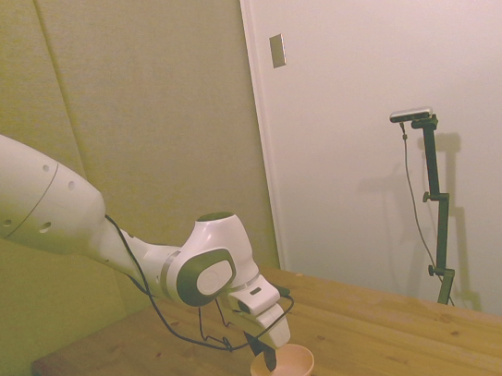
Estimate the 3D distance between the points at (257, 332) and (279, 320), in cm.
6.5
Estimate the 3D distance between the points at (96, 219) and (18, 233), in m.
0.08
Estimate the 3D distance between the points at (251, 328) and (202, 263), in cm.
19.9
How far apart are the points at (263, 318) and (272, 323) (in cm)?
2.0
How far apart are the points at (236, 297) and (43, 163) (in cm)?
35.8
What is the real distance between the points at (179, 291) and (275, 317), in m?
0.18
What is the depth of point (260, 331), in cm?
67.0
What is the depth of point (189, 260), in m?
0.57
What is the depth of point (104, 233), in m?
0.56
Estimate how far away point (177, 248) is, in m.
0.62
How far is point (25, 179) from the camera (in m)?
0.39
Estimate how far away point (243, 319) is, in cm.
70.9
